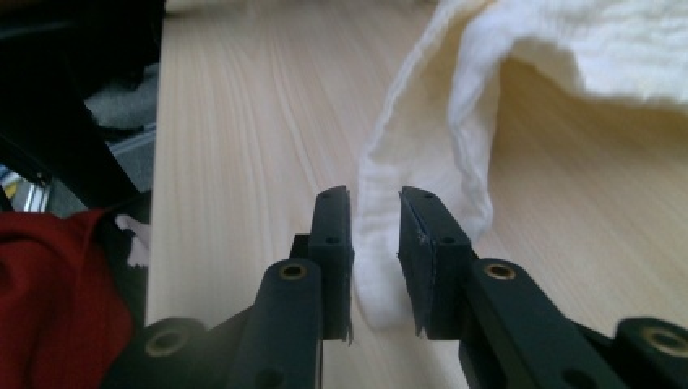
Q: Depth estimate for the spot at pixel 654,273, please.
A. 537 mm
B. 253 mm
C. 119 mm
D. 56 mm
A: C. 119 mm
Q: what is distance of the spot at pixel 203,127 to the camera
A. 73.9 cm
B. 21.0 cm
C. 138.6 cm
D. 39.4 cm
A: B. 21.0 cm
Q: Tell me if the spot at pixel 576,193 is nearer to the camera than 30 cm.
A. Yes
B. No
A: A. Yes
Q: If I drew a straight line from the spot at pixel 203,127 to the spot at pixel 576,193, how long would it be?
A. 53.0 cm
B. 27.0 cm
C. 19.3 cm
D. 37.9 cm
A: C. 19.3 cm
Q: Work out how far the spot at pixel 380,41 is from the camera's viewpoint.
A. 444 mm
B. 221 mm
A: B. 221 mm
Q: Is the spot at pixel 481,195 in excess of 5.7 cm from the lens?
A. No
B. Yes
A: B. Yes
